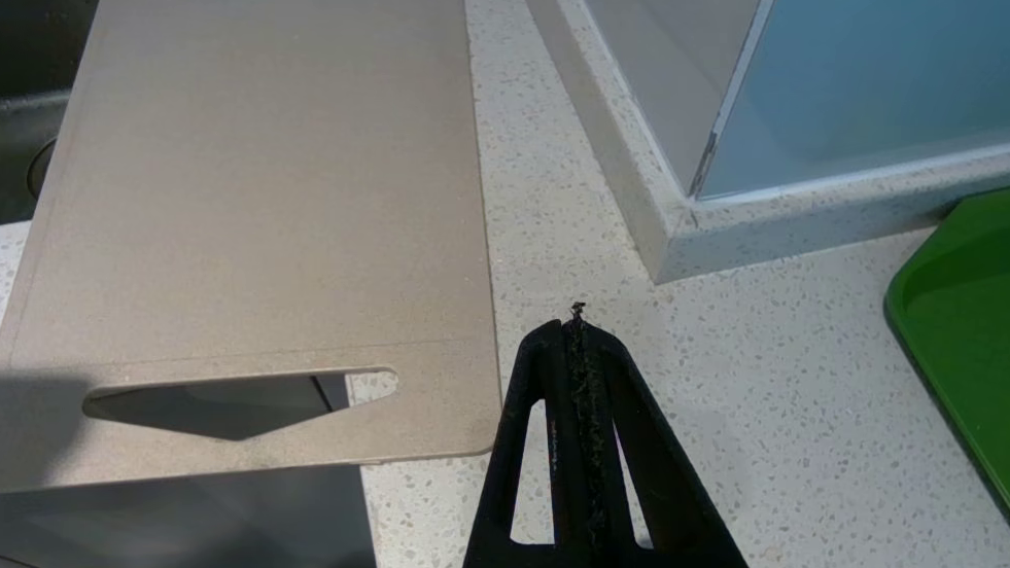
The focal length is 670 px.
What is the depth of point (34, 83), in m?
0.700
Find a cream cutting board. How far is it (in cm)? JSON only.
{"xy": [257, 200], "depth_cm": 38.4}
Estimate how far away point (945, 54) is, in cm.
28.8
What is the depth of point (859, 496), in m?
0.313
